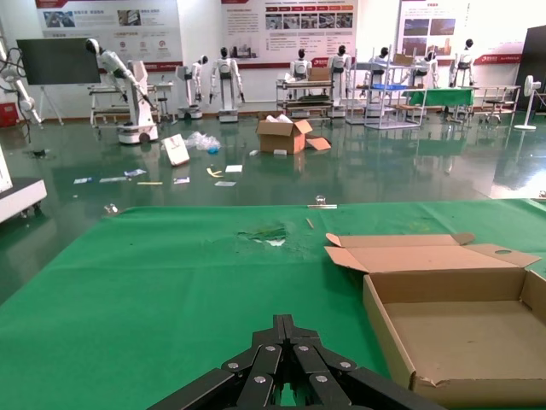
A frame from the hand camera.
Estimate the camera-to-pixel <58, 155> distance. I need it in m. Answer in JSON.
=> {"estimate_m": 4.13}
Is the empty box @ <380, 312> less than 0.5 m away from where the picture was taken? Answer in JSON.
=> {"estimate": true}
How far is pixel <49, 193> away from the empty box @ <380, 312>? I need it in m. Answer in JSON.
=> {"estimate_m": 3.36}
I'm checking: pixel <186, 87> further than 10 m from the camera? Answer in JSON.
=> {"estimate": false}
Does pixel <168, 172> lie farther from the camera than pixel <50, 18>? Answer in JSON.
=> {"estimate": false}
